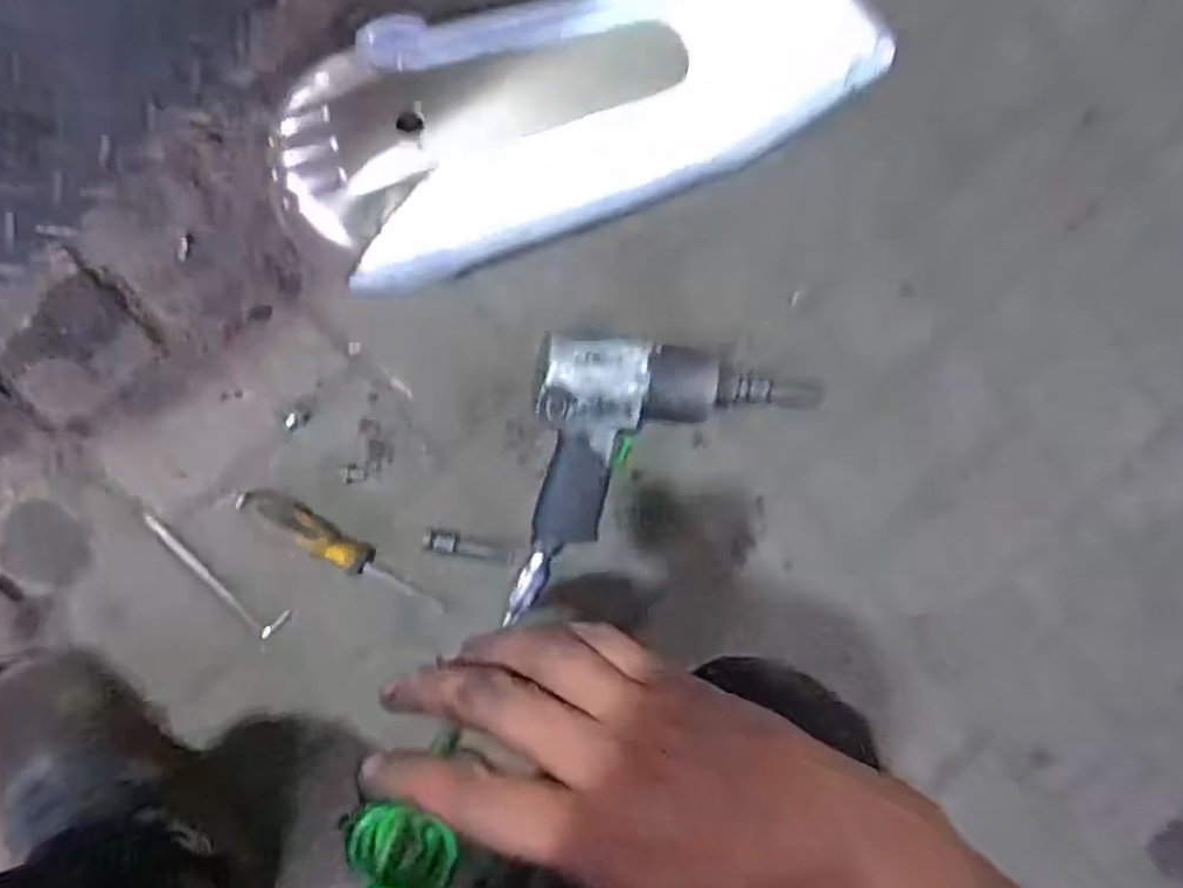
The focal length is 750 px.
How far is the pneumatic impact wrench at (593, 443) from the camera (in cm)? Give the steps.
Edges: (502, 622), (820, 391)
True size parallel to the image plane ≈ 32.9 cm
Size in the image = sqrt((820 - 502)^2 + (622 - 391)^2) = 393 px
Depth = focal length * true size / size in the image = 750 * 32.9 / 393 = 62.8 cm
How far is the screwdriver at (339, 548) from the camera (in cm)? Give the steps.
Edges: (252, 489), (443, 608)
True size parallel to the image plane ≈ 18.7 cm
Size in the image = sqrt((443 - 252)^2 + (608 - 489)^2) = 225 px
Depth = focal length * true size / size in the image = 750 * 18.7 / 225 = 62.3 cm
